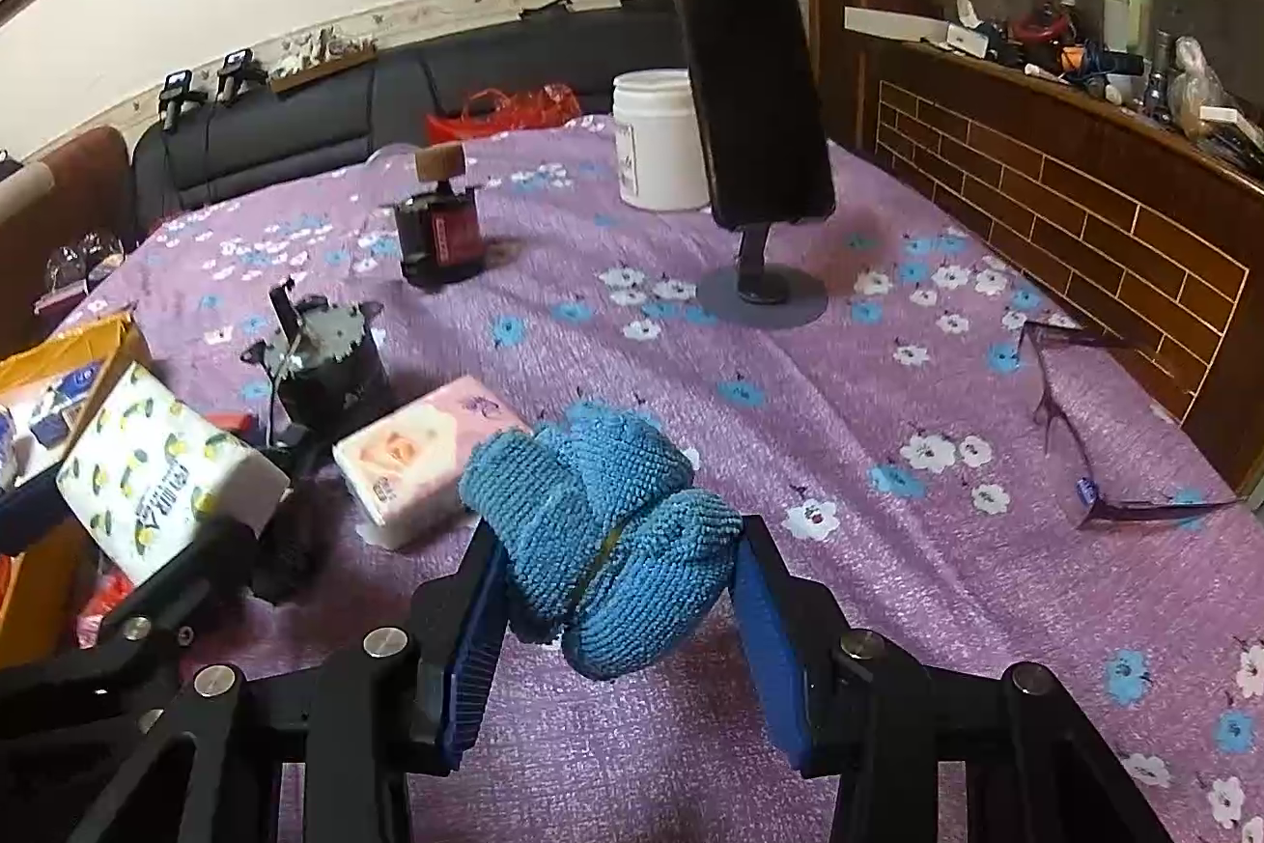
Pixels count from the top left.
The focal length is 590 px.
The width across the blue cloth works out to 5.2 cm.
